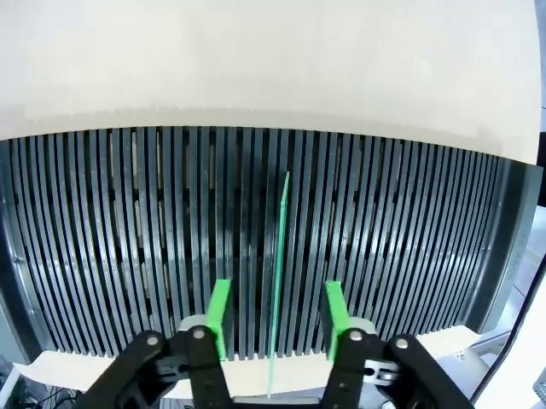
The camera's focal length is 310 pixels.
<question>Range to the point at (85, 122) in m? Just the number.</question>
<answer>0.176</answer>
<question>What's the distance from my viewpoint to the rack @ (128, 256) in m? Just the number.</question>
<answer>0.186</answer>
<question>Order the point at (239, 76) and the point at (500, 315) by distance to the camera: which is closest?</question>
<answer>point at (239, 76)</answer>
